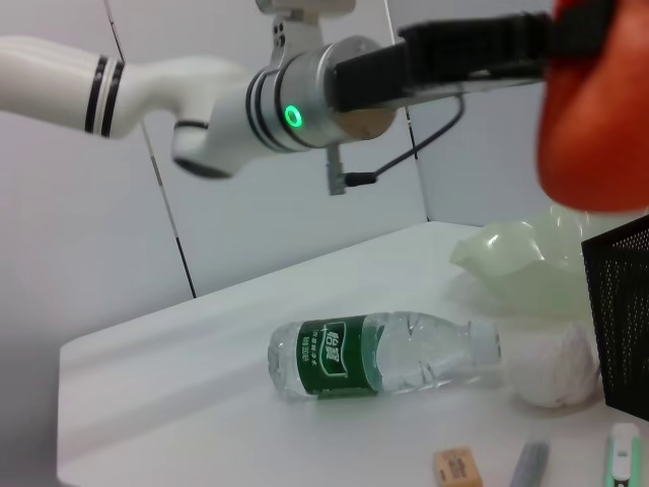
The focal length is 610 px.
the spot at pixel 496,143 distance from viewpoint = 0.825 meters
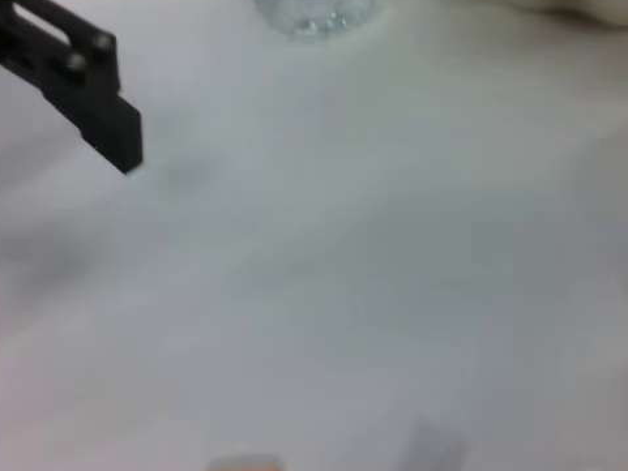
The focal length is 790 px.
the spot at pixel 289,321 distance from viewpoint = 0.266 meters
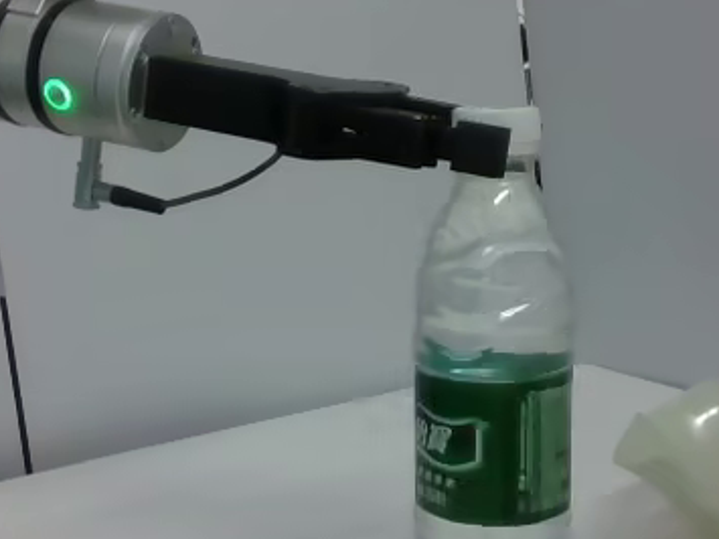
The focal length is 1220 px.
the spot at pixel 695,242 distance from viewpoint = 0.789 meters
